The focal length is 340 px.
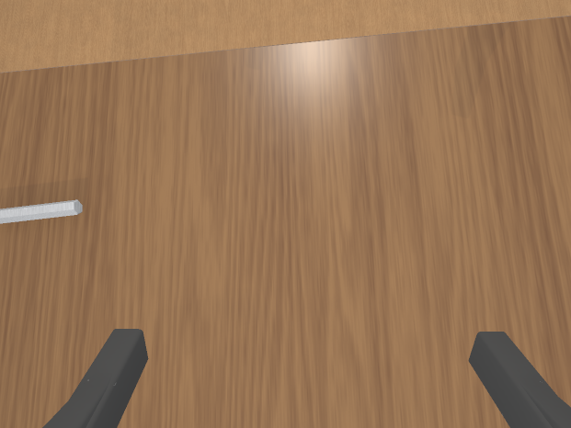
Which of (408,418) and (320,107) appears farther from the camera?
(320,107)

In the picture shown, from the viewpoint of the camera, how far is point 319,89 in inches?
7.29

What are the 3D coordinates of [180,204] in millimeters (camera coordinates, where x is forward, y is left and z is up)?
(182, 56, 5)

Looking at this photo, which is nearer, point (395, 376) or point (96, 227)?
point (395, 376)

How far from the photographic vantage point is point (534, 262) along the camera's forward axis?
6.16 inches

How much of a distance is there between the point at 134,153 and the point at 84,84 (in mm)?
57

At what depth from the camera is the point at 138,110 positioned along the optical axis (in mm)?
196

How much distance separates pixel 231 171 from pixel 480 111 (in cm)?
13.2

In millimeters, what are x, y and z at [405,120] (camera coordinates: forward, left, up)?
(176, -63, 48)

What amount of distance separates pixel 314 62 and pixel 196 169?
8.8 cm

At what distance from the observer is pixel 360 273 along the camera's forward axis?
16.5 cm

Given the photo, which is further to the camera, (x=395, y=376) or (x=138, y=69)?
(x=138, y=69)

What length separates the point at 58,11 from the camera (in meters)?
1.364

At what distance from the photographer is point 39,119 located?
20.2cm

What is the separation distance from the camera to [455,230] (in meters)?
0.163

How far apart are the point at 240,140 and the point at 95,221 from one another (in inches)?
3.57

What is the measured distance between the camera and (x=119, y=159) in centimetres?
19.1
